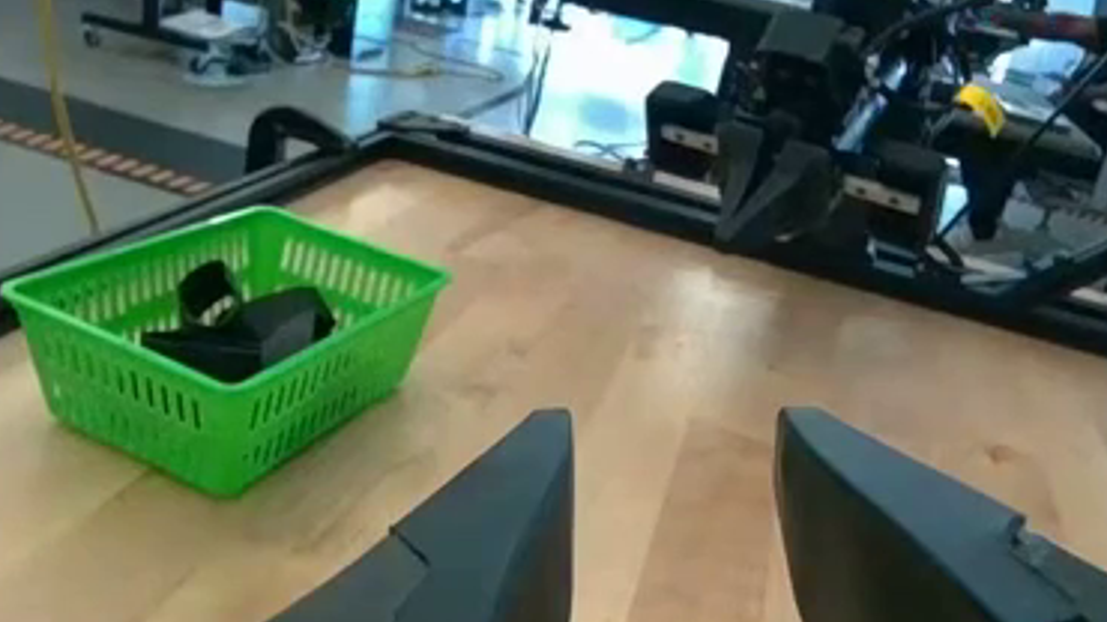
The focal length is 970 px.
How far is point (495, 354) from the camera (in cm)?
53.7
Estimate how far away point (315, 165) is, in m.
0.74
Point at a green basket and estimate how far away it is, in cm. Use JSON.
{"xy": [213, 429], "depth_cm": 36.2}
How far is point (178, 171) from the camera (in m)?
2.77
